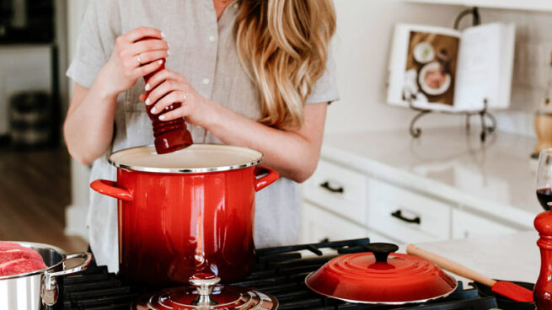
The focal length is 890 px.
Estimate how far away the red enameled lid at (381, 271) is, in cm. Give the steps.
Endpoints: (304, 279), (456, 280)
Actual size ≈ 19.8 cm
Size in pixels = √((456 − 304)² + (280 − 279)²) = 152 px
Distance from the camera = focal length × actual size / size in pixels = 890 × 19.8 / 152 = 115.9 cm
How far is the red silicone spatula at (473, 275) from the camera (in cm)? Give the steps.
Endpoints: (406, 251), (533, 299)
Actual size ≈ 19.8 cm
Size in pixels = √((533 − 406)² + (299 − 251)²) = 136 px
Distance from the camera = focal length × actual size / size in pixels = 890 × 19.8 / 136 = 129.6 cm
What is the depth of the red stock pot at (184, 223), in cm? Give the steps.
Endpoints: (92, 182), (276, 180)
Actual size ≈ 24.6 cm
Size in pixels = √((276 − 92)² + (182 − 180)²) = 184 px
Distance from the camera = focal length × actual size / size in pixels = 890 × 24.6 / 184 = 119.0 cm
